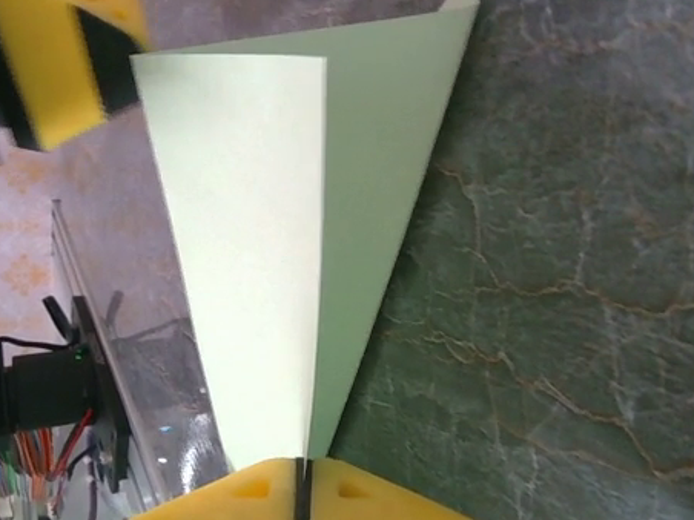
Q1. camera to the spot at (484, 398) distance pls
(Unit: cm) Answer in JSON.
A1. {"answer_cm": 12.2}

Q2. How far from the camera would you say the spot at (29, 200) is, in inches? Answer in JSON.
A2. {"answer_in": 27.7}

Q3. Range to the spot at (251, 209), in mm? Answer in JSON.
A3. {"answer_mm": 120}

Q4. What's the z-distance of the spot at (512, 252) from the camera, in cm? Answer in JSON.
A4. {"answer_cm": 11.4}

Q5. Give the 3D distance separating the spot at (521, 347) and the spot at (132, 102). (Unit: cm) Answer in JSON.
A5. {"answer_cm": 11.1}

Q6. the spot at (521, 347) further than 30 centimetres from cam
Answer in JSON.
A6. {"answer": false}

